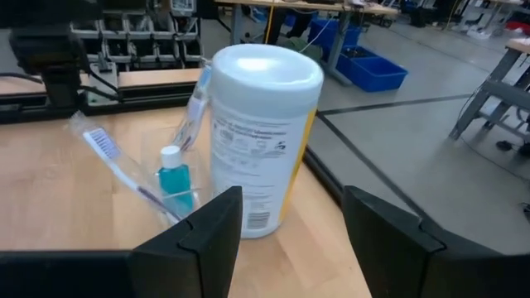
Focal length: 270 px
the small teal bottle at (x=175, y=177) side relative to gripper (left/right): left
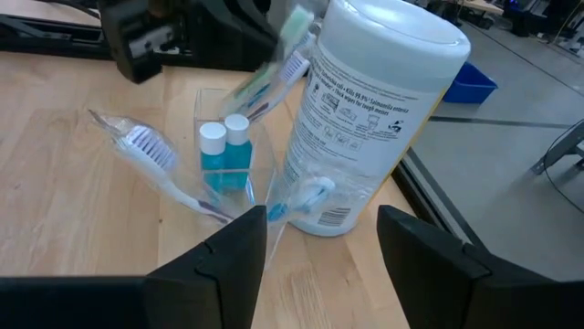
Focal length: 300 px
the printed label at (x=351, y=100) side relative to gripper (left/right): right
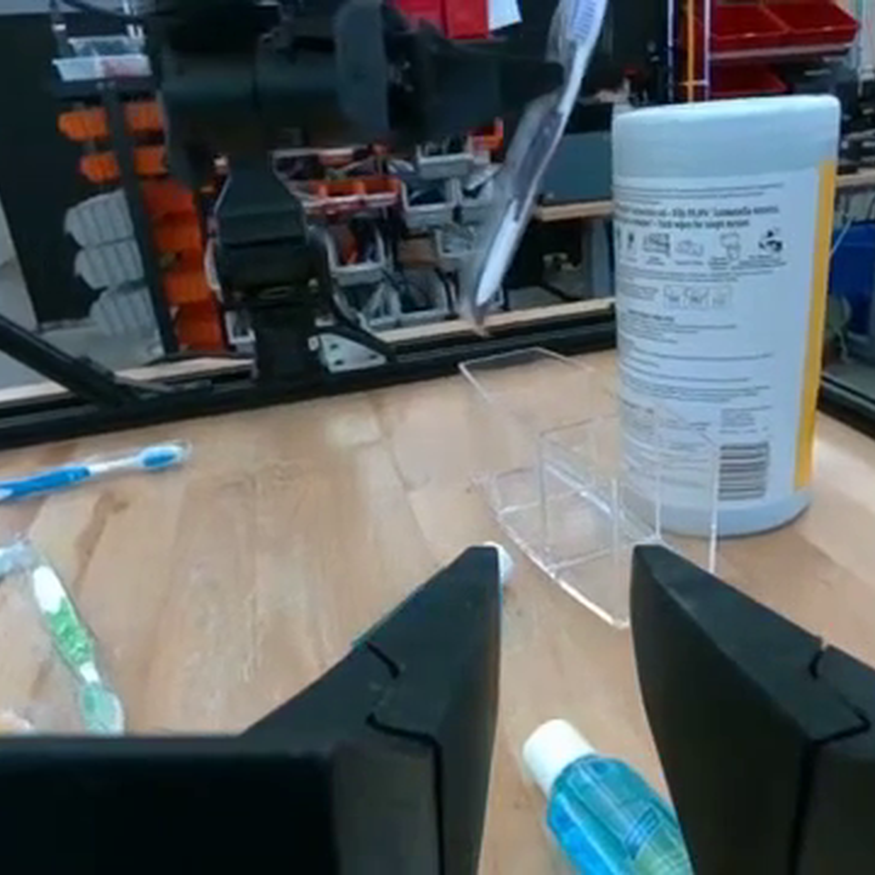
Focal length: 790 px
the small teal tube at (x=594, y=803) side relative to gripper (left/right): right
